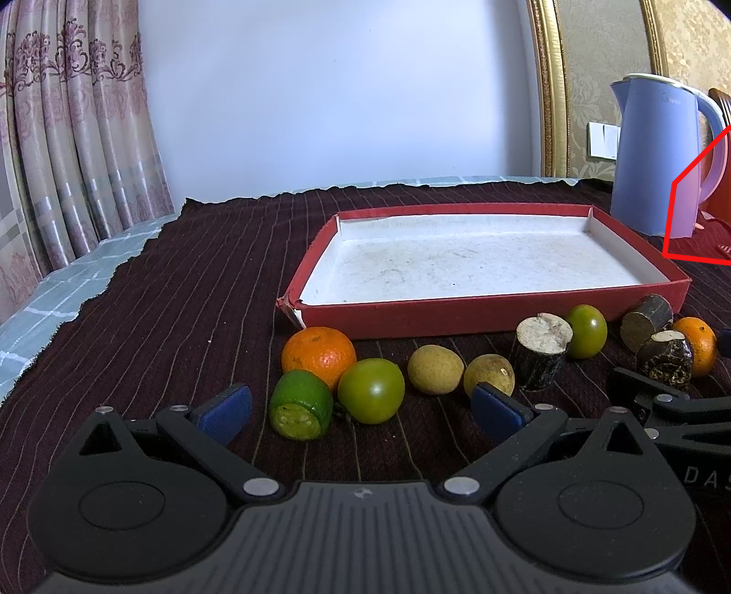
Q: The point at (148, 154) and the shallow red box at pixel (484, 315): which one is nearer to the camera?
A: shallow red box at pixel (484, 315)
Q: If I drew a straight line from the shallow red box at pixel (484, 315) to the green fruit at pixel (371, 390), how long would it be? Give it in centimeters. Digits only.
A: 9.5
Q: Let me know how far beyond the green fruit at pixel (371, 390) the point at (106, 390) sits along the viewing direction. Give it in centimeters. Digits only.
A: 4.1
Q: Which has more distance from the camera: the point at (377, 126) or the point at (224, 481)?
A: point at (377, 126)
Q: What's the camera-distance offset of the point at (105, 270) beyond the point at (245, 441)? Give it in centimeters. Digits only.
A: 29.9
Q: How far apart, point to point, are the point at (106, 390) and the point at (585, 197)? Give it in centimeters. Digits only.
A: 70.0
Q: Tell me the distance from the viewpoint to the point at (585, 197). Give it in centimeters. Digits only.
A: 48.7
